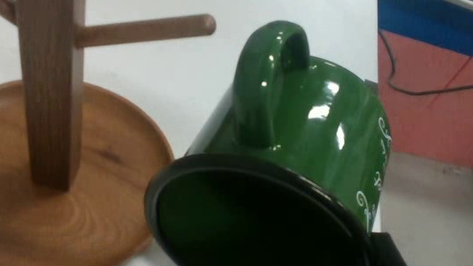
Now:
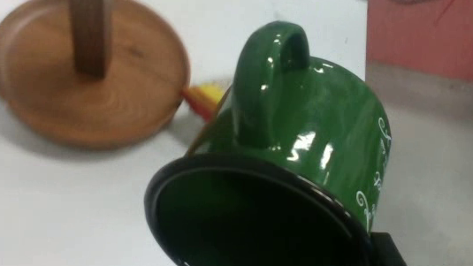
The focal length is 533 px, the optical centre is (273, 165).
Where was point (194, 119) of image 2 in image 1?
hidden
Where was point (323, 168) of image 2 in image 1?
moved
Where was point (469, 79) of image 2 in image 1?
[461, 164]
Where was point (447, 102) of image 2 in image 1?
[440, 187]
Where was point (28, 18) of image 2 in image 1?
out of view
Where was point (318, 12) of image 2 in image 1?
hidden
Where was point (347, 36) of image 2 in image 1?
hidden
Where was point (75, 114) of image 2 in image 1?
[26, 239]
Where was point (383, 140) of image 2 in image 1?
on the gripper
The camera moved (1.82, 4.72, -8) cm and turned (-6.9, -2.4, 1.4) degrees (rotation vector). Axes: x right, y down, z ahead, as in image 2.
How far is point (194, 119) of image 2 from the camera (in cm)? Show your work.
Same point in image 1: hidden, so can't triangulate
Depth ≈ 45.0 cm
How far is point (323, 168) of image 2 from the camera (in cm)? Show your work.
Same point in image 1: it moved, so can't triangulate
Depth ≈ 16.0 cm
